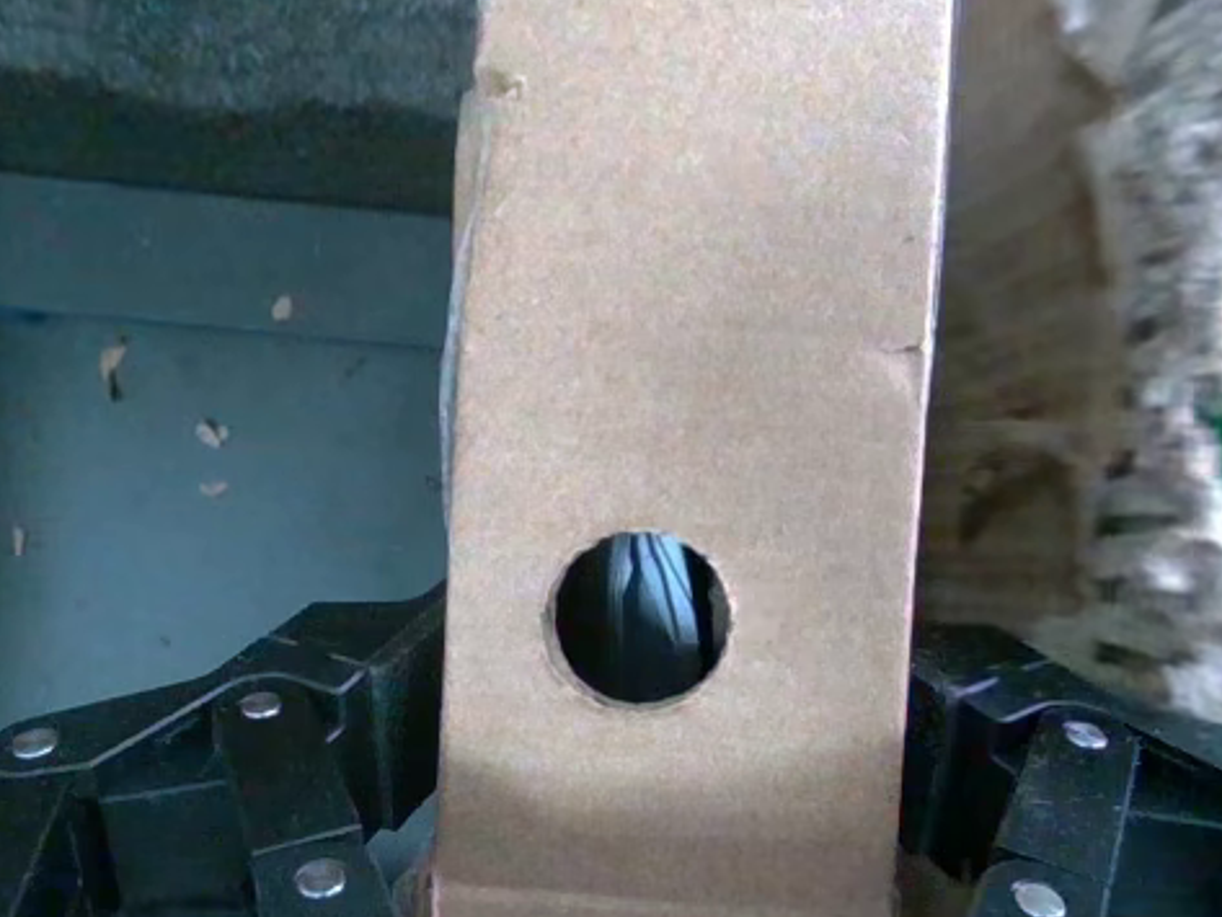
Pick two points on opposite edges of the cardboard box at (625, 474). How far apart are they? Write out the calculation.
True size ~ 4.9 cm
Opposite edges: (452, 467), (914, 486)
Apparent size = sqrt((914 - 452)**2 + (486 - 467)**2) = 462 px
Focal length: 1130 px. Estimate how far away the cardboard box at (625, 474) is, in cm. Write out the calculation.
Distance = focal length * true size / apparent size = 1130 * 4.9 / 462 = 12.0 cm
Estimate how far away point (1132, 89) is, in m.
0.141
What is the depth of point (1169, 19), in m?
0.136
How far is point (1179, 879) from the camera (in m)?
0.105
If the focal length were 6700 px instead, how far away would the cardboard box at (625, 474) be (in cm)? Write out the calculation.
Distance = focal length * true size / apparent size = 6700 * 4.9 / 462 = 71.1 cm
